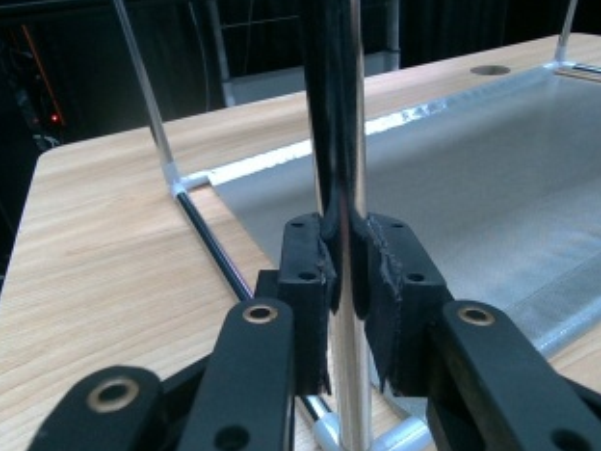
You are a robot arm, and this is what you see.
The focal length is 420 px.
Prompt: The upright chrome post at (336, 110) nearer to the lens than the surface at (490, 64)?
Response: Yes.

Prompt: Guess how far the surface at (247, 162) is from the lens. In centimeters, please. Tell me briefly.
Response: The surface at (247, 162) lies at roughly 37.9 centimeters from the camera.

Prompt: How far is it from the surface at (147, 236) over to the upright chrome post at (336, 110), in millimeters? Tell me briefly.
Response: Straight-line distance, the surface at (147, 236) to the upright chrome post at (336, 110): 247 millimeters.

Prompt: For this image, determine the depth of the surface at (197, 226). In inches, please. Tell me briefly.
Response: Measured from the camera, the surface at (197, 226) is 11.6 inches away.

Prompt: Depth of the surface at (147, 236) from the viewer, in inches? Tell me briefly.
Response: The surface at (147, 236) has a depth from the camera of 11.7 inches.

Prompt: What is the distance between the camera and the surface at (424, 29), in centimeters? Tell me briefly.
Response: In camera coordinates, the surface at (424, 29) has a depth of 212.1 centimeters.

